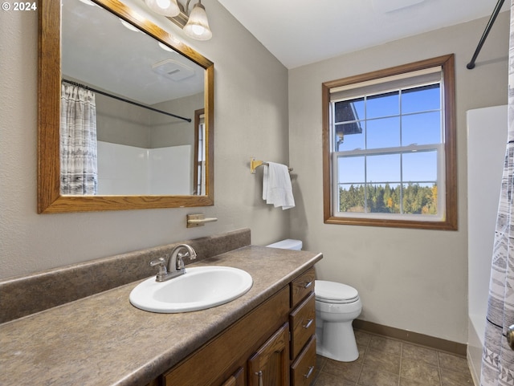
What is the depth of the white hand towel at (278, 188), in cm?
204.5
